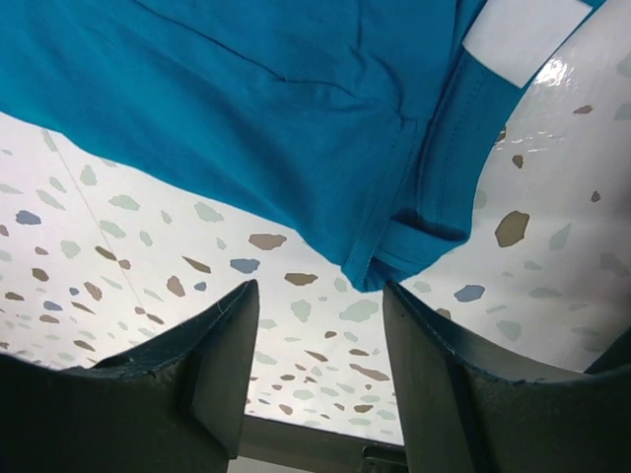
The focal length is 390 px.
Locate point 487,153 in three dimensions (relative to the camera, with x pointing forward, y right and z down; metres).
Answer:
(0.142, 0.060, -0.033)

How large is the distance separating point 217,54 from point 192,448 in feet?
0.403

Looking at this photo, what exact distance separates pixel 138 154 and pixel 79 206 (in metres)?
0.068

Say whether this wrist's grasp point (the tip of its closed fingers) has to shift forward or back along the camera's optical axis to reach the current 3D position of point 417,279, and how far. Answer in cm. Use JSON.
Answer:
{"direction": "forward", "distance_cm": 5.1}

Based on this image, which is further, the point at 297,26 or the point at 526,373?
the point at 297,26

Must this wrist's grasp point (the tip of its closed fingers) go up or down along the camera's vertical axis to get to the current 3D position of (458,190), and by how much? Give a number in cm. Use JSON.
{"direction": "up", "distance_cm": 3.9}

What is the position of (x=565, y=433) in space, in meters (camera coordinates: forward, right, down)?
(0.042, 0.027, 0.021)

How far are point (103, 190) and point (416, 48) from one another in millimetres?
167

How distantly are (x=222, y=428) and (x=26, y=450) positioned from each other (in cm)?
6.1

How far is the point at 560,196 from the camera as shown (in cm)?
15.1

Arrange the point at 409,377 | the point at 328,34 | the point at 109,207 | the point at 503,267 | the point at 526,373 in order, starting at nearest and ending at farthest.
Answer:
the point at 526,373, the point at 409,377, the point at 328,34, the point at 503,267, the point at 109,207

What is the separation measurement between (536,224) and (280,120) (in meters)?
0.114

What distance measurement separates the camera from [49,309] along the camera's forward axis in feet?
1.003

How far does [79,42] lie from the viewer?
0.470 feet

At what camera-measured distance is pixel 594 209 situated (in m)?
0.152

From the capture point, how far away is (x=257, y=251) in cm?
20.8

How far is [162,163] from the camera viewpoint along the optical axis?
174 millimetres

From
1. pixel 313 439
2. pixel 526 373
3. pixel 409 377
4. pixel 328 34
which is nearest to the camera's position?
pixel 526 373

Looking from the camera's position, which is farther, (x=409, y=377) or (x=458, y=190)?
(x=458, y=190)

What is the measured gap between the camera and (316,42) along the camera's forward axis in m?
0.127

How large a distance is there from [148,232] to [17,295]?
171 mm

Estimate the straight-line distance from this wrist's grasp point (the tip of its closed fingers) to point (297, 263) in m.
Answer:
0.061

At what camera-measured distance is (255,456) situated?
44.2 centimetres

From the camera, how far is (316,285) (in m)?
0.218

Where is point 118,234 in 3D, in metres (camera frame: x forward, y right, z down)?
(0.221, -0.118, -0.005)

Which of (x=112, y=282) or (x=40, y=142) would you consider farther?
(x=112, y=282)

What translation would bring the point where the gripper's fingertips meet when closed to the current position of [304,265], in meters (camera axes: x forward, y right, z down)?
(0.060, -0.009, -0.006)
